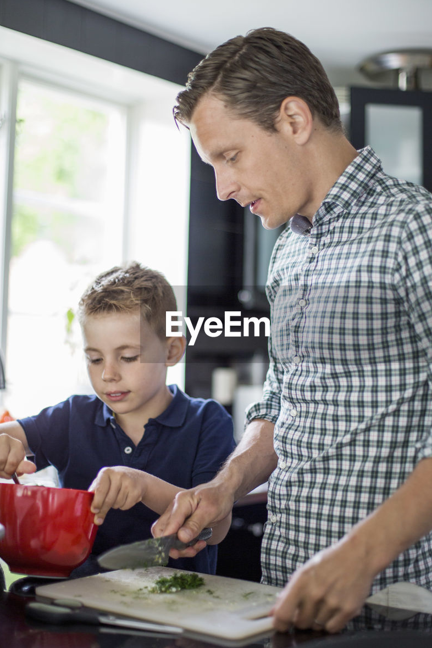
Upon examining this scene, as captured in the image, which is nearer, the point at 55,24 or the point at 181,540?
the point at 181,540

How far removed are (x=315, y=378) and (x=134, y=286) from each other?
50 cm

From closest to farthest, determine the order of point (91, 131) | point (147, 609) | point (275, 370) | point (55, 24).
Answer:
point (147, 609) < point (275, 370) < point (55, 24) < point (91, 131)

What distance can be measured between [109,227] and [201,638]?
2.90m

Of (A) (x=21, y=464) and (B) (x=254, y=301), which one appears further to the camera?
(B) (x=254, y=301)

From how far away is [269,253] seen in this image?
3.53 m

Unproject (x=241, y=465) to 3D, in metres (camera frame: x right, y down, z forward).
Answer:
(0.04, 0.23, 1.19)

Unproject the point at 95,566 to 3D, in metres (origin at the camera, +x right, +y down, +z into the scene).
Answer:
(-0.18, 0.36, 1.10)

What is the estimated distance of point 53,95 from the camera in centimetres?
318

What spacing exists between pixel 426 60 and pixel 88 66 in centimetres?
154

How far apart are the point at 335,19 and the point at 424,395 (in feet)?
7.75

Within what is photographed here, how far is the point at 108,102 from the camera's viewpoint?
3.41 meters

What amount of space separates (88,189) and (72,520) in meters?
2.64

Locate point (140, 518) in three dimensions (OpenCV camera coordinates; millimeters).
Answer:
(-135, 348, 1315)

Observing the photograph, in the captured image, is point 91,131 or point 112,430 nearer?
point 112,430

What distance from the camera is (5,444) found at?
3.72 ft

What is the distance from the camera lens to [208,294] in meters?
3.47

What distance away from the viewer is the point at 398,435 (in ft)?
3.35

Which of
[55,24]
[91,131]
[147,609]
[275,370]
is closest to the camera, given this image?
[147,609]

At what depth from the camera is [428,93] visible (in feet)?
10.8

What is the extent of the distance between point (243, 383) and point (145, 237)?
0.87 meters

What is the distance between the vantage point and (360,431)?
1.04 m

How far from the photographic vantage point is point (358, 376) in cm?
106
